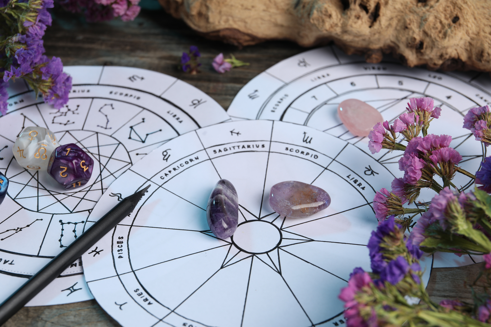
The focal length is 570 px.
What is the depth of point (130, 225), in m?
0.244
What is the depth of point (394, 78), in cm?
32.0
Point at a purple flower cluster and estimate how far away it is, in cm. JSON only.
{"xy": [394, 265], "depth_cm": 19.0}
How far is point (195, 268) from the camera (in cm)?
23.1
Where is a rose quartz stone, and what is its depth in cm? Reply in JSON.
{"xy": [358, 116], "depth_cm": 28.7}
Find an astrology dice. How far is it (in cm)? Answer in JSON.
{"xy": [70, 165], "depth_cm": 25.1}
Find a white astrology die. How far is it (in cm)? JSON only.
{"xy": [35, 147], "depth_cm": 25.9}
